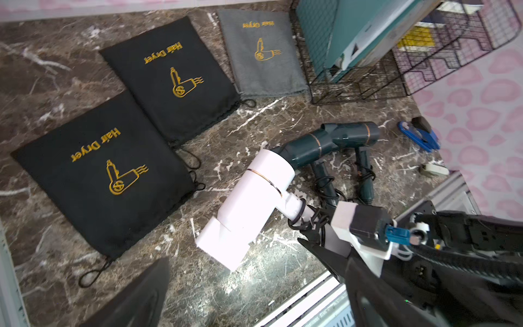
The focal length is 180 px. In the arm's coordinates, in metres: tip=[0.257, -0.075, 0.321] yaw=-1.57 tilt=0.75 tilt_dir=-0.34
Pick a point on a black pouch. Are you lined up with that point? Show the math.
Black pouch: pixel (104, 165)
Spot straight below the gripper: (220, 231)
Offset right in the picture ≈ -0.205 m
Offset up in the picture ≈ 0.105 m
Picture right, in the arm's axes = (cos(yaw), sin(yaw)) = (cos(-1.57), sin(-1.57)) = (0.001, -1.000)
Picture up, in the arm's axes = (-sin(yaw), cos(yaw)) = (1.000, 0.001)
Move = offset right × picture right + offset up × picture up = -0.205 × (0.001, -1.000) + 0.105 × (1.000, 0.001) = (0.105, 0.205) m
Goal = tip + move = (0.257, -0.075) + (0.105, 0.205) = (0.362, 0.130) m
Distance to move = √(0.105² + 0.205²) = 0.230 m
Lined up (within 0.02 m)? 0.230 ≥ 0.02, so no
